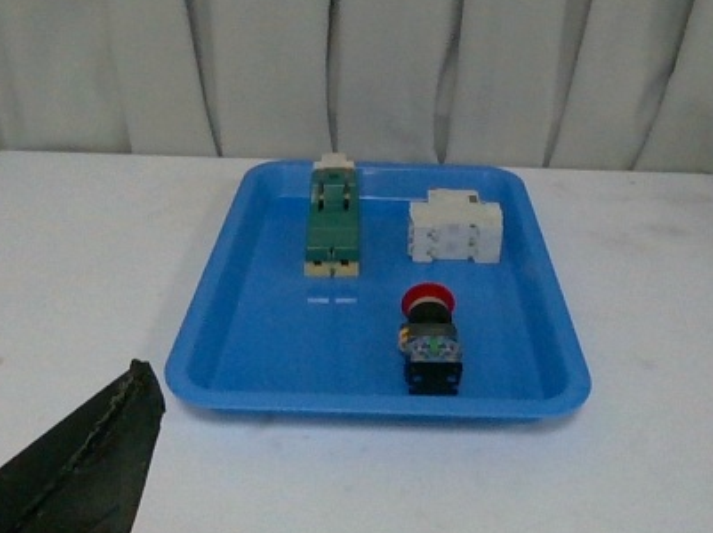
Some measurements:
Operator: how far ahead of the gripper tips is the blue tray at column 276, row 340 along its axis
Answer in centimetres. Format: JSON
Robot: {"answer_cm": 32.3}
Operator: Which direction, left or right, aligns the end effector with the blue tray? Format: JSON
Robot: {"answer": "left"}
